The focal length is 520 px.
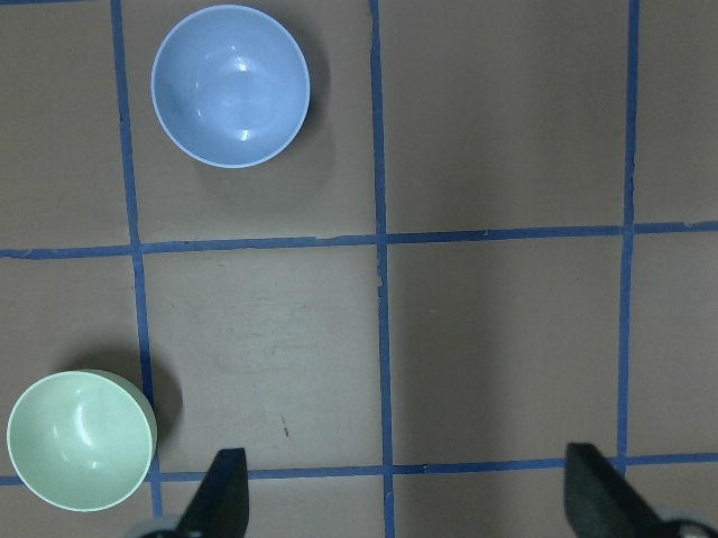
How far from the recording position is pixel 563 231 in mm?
509

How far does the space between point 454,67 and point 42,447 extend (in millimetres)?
541

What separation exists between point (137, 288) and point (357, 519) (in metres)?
0.328

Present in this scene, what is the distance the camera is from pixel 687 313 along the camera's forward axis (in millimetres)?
518

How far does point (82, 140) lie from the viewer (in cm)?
50.2

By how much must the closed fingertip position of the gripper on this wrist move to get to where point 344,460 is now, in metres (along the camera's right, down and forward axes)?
(-0.030, 0.138, 0.377)

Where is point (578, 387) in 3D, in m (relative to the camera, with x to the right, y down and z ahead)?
(0.219, 0.118, 0.527)

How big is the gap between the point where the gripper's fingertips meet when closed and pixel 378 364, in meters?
0.367

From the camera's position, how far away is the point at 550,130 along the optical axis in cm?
49.8

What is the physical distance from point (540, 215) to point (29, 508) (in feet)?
1.999

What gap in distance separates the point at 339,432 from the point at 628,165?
388 millimetres

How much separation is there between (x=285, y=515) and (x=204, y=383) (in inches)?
6.40

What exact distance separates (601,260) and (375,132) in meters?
0.255

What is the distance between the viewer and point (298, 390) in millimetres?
529

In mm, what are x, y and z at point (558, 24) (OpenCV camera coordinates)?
(184, -232, 487)

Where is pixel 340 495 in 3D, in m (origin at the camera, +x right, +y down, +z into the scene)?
(-0.022, 0.234, 0.542)

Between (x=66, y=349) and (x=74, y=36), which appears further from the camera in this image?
(x=66, y=349)

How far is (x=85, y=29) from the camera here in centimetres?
49.0

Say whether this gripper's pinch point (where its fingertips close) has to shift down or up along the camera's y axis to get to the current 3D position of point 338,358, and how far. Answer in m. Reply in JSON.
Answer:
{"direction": "down", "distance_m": 0.030}

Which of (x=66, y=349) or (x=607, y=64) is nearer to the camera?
(x=607, y=64)

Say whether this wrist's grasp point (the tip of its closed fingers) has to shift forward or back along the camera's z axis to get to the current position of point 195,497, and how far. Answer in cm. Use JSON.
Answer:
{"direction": "back", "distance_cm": 4.1}

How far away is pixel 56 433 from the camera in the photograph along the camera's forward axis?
517mm

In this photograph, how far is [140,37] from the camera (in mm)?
491

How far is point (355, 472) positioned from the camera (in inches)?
21.22
